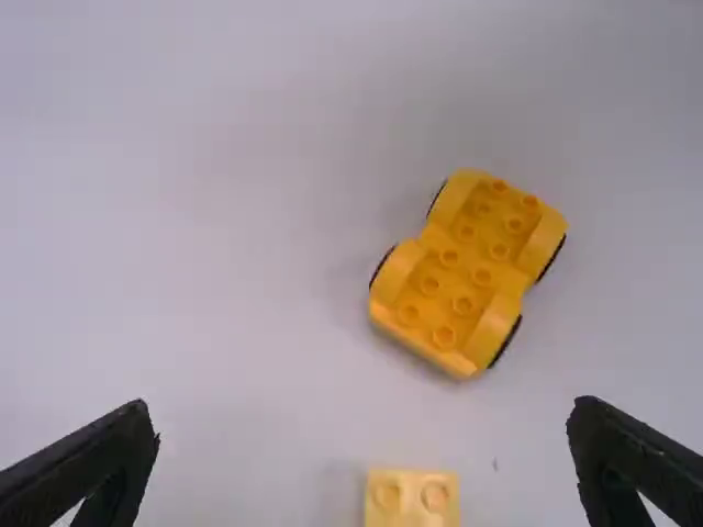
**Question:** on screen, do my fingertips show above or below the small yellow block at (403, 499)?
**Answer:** Above.

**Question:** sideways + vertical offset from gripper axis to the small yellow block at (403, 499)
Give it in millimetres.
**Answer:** 14 mm to the right / 61 mm down.

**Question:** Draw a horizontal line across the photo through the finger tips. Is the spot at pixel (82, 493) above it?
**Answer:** No.

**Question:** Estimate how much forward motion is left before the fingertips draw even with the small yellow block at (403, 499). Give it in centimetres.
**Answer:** Approx. 2.5 cm.

